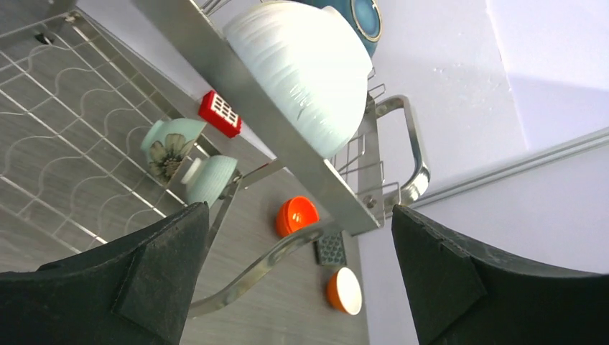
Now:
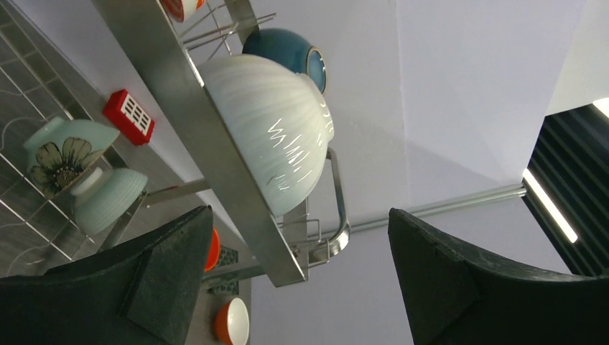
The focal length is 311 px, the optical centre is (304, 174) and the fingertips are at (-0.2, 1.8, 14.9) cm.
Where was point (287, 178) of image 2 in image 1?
[319, 109]
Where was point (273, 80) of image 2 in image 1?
[287, 14]
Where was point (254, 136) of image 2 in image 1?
[275, 72]
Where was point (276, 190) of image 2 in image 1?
[310, 123]
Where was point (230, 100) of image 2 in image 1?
[248, 44]
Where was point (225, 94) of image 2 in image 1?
[242, 40]
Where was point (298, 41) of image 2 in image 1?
out of view
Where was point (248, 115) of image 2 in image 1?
[265, 53]
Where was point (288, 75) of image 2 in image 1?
[305, 7]
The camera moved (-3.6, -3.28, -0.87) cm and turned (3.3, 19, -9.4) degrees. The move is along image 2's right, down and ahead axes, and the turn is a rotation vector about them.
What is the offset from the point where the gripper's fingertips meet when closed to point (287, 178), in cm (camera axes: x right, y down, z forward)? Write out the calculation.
Match in image 1: (319, 109)
Lens distortion: small
Corrected for the turn = (319, 109) rotated by (-3.3, -19, 9.4) degrees = (224, 120)
Shift in x = 224 − 287 = -63 px
Pixels from centre = 224 − 304 = -80 px
Depth = (focal length × move right − pixels from centre × move ahead) ÷ shift = (311 × (-3.6) − (-80) × (-0.87)) ÷ (-63) = (-1119.6 − 69.6) ÷ (-63) = -1189.2 ÷ (-63) = 18.9 cm
Right of the camera = (x − centre x) × depth ÷ focal length = (287 − 304) × 18.9 ÷ 311 = -1.0 cm
Down from the camera = (y − centre y) × depth ÷ focal length = (178 − 174) × 18.9 ÷ 311 = 0.2 cm
Offset = (right, down, depth) − fingertips = (-1.0, 0.2, 18.9) − (-0.2, 1.8, 14.9) = (-0.8, -1.6, 4.0) cm
Between the fingers? no
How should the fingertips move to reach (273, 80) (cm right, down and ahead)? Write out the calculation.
Match in image 1: (287, 14)
Lens distortion: small
Corrected for the turn = (287, 14) rotated by (-3.3, -19, 9.4) degrees = (207, 18)
Shift in x = 207 − 273 = -66 px
Pixels from centre = 207 − 304 = -97 px
Depth = (focal length × move right − pixels from centre × move ahead) ÷ shift = (311 × (-3.6) − (-97) × (-0.87)) ÷ (-66) = (-1119.6 − 84.39) ÷ (-66) = -1203.99 ÷ (-66) = 18.2 cm
Right of the camera = (x − centre x) × depth ÷ focal length = (273 − 304) × 18.2 ÷ 311 = -1.8 cm
Down from the camera = (y − centre y) × depth ÷ focal length = (80 − 174) × 18.2 ÷ 311 = -5.5 cm
Offset = (right, down, depth) − fingertips = (-1.8, -5.5, 18.2) − (-0.2, 1.8, 14.9) = (-1.6, -7.3, 3.3) cm
Between the fingers? no
